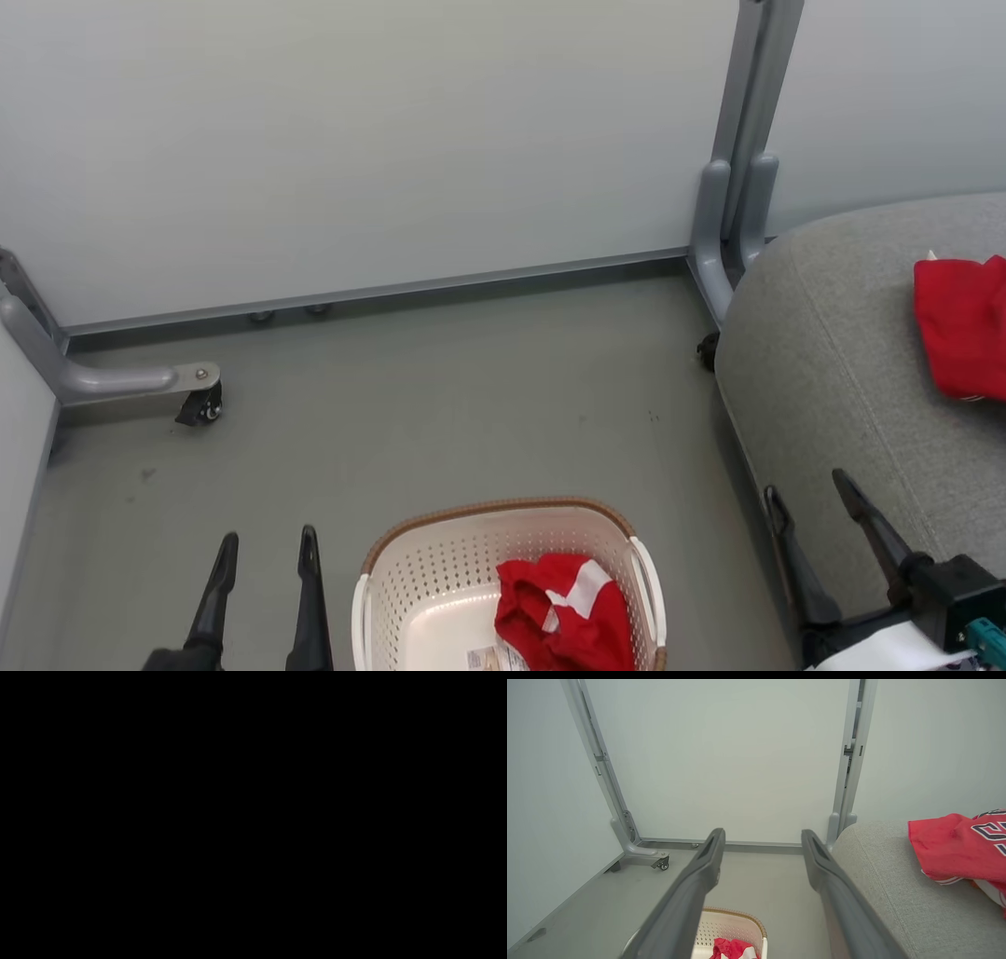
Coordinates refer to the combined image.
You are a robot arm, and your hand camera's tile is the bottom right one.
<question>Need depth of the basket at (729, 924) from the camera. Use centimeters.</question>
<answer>Maybe 47.9cm.</answer>
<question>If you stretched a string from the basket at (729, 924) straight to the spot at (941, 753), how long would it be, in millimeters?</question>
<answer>My estimate is 841mm.</answer>
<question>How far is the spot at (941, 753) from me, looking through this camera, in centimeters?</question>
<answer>It's 60.6cm away.</answer>
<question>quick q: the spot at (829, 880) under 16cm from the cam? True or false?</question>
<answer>true</answer>
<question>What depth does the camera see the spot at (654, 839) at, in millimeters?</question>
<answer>Estimated at 935mm.</answer>
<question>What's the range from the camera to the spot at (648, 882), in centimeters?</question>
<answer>76.6cm from the camera.</answer>
